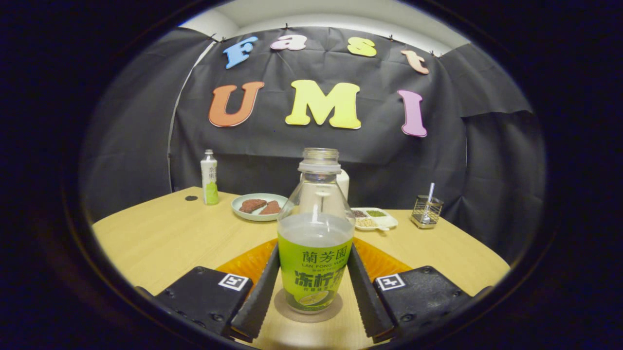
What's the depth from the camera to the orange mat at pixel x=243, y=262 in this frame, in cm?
Approximately 9.2 cm.
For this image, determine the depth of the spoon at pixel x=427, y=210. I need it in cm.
38.7 cm or so.
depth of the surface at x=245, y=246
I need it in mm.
Maybe 277 mm.
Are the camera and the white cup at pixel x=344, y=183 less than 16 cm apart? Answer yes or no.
No
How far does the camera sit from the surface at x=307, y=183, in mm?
Looks like 118 mm.
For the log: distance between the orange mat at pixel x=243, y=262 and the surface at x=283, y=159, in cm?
It comes to 59.1 cm.
